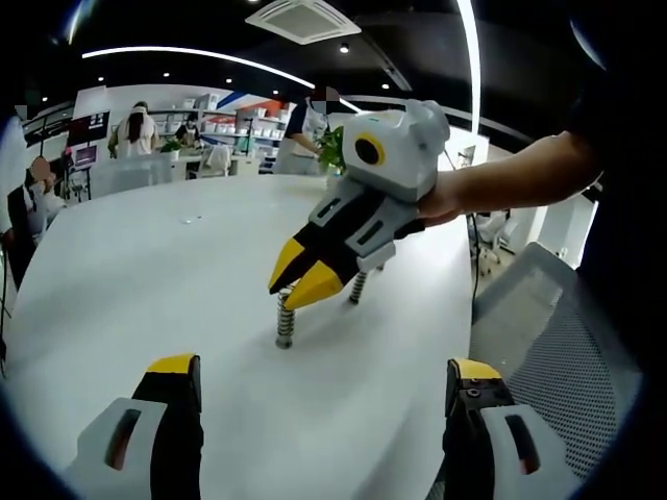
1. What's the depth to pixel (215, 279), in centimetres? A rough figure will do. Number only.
27
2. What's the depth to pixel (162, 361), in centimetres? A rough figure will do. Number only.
7
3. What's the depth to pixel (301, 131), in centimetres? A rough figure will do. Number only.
139
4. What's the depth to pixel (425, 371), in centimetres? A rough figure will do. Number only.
20
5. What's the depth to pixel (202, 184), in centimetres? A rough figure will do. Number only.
82
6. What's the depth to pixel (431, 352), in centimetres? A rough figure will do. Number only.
22
